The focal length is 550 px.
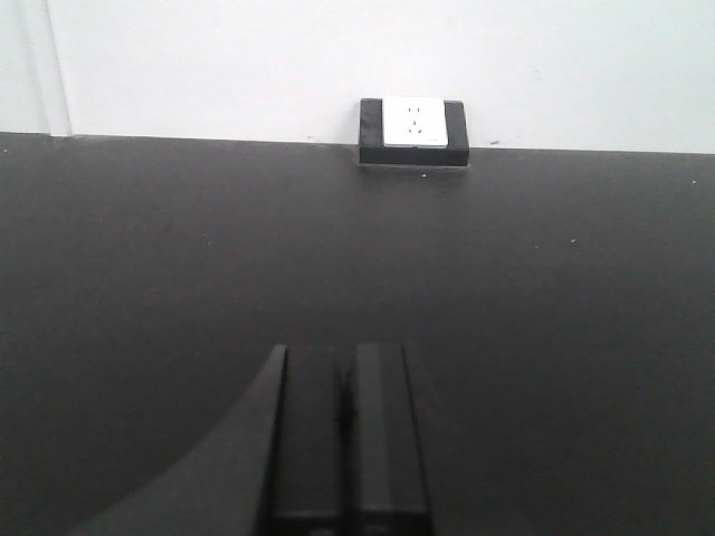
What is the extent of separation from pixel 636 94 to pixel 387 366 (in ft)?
2.719

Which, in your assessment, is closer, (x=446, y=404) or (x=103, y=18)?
(x=446, y=404)

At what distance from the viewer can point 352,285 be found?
45.7 cm

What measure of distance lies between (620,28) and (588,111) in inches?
4.50

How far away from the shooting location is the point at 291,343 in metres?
0.385

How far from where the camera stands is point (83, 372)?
1.155 ft

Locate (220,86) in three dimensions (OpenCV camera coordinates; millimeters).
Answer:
(-174, -224, 781)

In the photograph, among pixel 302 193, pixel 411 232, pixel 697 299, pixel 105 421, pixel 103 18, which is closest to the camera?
pixel 105 421

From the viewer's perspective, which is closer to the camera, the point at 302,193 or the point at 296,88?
the point at 302,193

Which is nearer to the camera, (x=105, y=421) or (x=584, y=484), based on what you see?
(x=584, y=484)

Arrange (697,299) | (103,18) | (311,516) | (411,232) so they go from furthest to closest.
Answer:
(103,18) → (411,232) → (697,299) → (311,516)

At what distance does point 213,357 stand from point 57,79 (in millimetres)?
592

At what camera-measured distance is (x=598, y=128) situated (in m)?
0.812

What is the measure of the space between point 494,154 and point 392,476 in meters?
0.761

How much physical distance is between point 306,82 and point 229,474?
2.465ft

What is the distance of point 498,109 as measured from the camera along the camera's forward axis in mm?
799

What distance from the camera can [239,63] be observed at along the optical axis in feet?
2.508

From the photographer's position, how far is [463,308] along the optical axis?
1.410ft

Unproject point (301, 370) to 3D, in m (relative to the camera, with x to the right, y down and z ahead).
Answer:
(-0.008, 0.024, 0.105)

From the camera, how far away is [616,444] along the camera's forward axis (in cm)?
30.9

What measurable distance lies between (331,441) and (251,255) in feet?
1.385

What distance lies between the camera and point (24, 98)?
784 millimetres

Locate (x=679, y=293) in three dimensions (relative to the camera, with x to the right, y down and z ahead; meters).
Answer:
(0.280, 0.040, 0.462)
